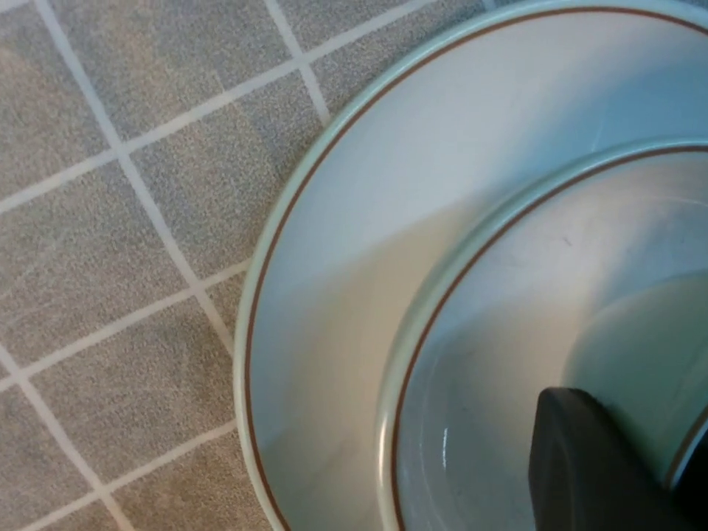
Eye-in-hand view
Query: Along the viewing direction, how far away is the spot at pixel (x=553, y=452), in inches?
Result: 4.1
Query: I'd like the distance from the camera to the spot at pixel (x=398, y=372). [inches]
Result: 6.4
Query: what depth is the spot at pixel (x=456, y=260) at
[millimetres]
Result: 164
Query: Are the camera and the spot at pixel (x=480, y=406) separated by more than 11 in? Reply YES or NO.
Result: NO.
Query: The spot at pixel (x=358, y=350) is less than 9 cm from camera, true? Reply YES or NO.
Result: NO.
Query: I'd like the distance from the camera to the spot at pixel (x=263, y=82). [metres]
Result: 0.157
